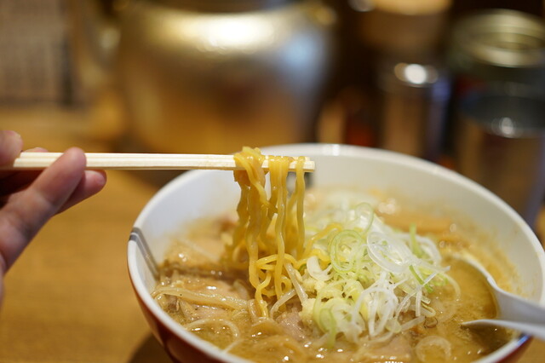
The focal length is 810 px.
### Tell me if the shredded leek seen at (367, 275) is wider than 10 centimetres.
No

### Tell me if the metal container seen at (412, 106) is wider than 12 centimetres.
No

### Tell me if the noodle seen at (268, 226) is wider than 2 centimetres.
Yes

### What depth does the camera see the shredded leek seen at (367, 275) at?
376 millimetres

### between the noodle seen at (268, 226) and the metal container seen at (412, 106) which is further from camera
The metal container

